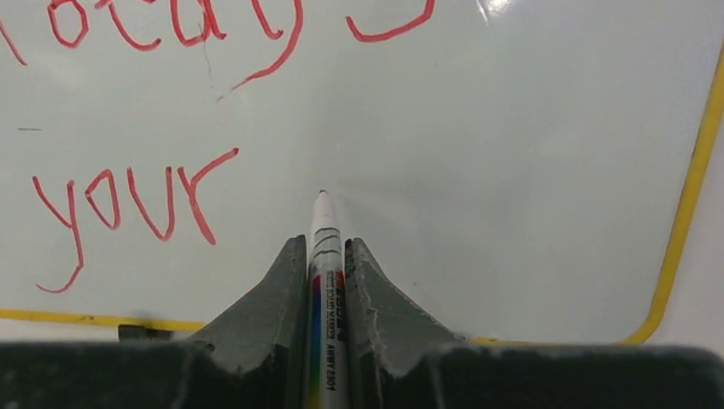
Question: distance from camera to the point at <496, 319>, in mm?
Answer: 249 mm

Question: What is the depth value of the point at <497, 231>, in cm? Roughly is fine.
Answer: 23 cm

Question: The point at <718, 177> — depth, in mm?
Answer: 322 mm

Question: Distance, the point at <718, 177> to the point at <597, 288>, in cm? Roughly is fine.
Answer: 15 cm

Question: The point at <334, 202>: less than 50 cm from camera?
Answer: yep

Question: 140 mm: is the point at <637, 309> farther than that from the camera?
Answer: yep

